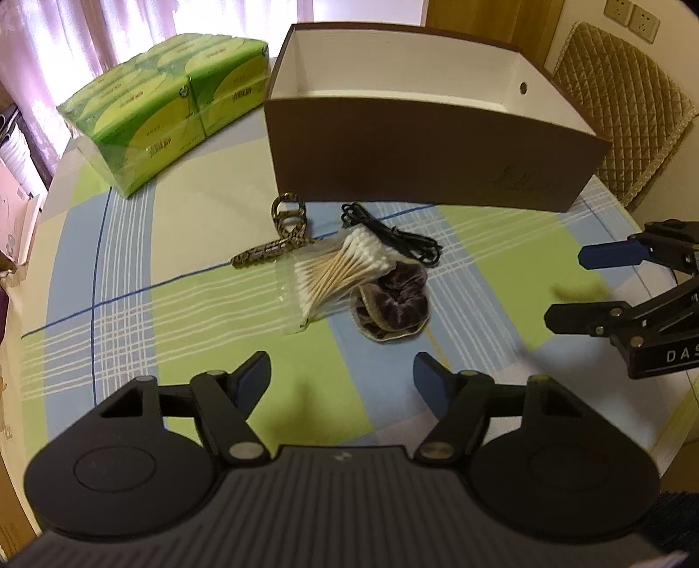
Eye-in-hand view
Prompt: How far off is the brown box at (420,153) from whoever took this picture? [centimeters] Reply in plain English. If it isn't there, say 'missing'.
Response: Around 26.2cm.

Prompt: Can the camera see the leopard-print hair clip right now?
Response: Yes

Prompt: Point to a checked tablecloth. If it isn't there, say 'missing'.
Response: (131,306)

